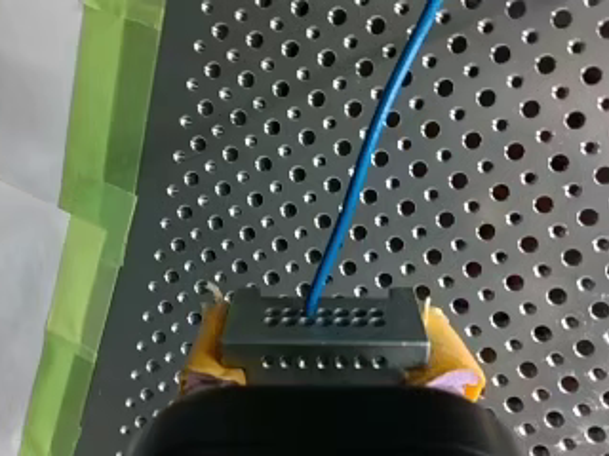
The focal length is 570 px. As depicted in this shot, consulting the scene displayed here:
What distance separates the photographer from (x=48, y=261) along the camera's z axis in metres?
0.37

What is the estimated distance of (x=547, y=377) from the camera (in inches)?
11.01

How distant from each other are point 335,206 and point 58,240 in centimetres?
18.2

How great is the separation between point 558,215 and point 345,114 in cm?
11.3

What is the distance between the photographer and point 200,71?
31.2 centimetres

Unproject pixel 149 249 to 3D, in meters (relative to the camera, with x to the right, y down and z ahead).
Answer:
(-0.092, 0.013, 0.340)

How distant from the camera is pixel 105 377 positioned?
0.37 meters

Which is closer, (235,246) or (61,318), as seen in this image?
(235,246)

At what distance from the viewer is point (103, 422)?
1.224 feet

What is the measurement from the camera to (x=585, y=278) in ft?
0.88

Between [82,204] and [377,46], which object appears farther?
[82,204]

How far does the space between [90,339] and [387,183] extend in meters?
0.21

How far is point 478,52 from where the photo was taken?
0.27m

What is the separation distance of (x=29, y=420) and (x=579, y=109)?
0.39 meters

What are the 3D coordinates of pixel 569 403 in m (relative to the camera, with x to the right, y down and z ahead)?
(0.131, 0.087, 0.278)

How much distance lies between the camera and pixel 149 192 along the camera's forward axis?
334 mm

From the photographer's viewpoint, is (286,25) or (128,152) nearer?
(286,25)

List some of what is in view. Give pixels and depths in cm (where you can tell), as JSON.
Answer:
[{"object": "dark grey rectangular connector", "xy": [326, 329]}, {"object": "thin blue cable", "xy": [366, 162]}, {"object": "perforated metal tabletop", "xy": [577, 190], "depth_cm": 26.4}]
